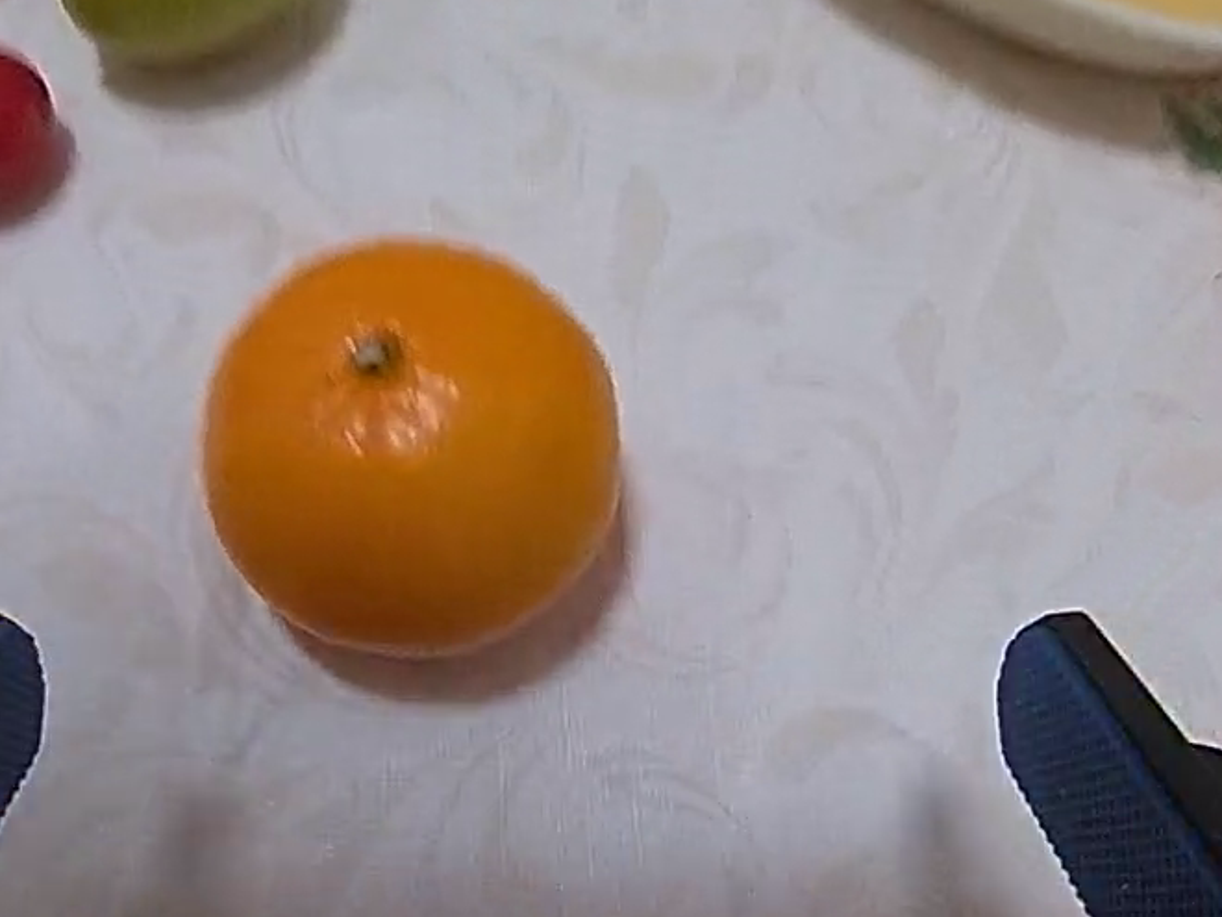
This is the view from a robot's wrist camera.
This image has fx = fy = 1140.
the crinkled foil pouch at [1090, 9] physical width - Crinkled foil pouch not visible
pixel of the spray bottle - Can't see any spray bottle
